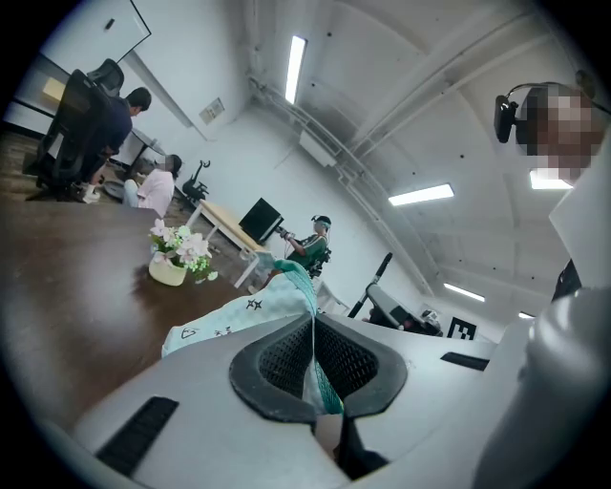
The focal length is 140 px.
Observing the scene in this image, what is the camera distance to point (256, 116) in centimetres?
289.5

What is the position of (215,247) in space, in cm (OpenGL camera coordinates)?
(-171.7, -8.3, -234.6)

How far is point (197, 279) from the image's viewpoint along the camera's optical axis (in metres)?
0.398

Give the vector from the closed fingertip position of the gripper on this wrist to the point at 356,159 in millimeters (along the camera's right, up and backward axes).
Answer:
(861, 1614, -2305)

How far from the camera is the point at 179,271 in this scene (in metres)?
0.368

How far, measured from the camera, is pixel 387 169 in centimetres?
283.8

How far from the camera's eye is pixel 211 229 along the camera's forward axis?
2.828m

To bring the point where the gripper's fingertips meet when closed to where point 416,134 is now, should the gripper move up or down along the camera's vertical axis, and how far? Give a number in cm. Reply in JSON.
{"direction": "up", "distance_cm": 183.8}

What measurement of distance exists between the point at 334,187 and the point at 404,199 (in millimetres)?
1774

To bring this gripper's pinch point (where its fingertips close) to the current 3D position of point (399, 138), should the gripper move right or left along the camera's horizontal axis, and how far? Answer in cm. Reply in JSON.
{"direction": "right", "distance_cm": 159.1}

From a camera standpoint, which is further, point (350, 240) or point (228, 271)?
point (350, 240)

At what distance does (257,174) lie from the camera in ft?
10.212

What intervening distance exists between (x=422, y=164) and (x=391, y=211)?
1.709 m

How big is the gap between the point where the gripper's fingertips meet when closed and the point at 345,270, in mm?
3817

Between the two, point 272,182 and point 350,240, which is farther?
point 350,240

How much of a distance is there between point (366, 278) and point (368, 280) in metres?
0.093

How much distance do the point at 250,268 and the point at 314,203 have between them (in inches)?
93.14

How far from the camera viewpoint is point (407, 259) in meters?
3.675

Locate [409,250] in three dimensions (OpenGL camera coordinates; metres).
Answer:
(3.056, -0.229, -3.954)

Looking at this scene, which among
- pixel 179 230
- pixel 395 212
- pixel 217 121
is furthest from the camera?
pixel 395 212

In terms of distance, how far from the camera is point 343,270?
12.273 ft

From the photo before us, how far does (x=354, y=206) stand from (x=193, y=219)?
3443 millimetres

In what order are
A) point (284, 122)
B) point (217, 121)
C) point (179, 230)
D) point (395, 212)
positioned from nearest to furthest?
point (179, 230)
point (217, 121)
point (284, 122)
point (395, 212)

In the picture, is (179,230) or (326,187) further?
(326,187)

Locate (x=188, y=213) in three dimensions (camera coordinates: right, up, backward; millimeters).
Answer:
(-2540, 626, -2469)

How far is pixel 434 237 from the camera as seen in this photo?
3.355 metres

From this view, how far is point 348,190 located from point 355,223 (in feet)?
2.958
